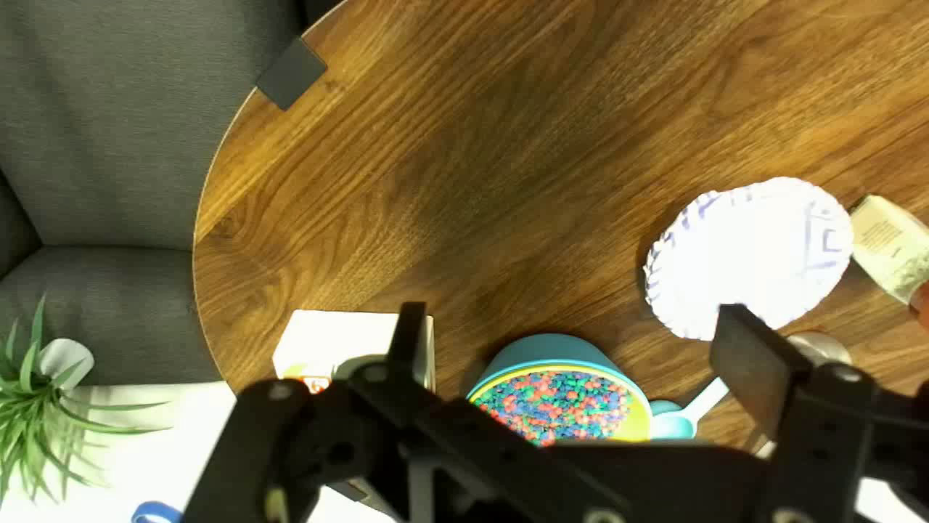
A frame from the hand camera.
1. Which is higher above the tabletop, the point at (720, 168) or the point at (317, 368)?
The point at (317, 368)
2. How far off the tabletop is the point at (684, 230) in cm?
4.2 centimetres
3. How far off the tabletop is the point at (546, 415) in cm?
5.5 centimetres
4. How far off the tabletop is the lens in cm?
37.0 centimetres
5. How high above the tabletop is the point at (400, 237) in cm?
0.0 centimetres
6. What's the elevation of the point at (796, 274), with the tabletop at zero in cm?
2.1 centimetres
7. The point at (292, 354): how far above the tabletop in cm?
5.5 centimetres
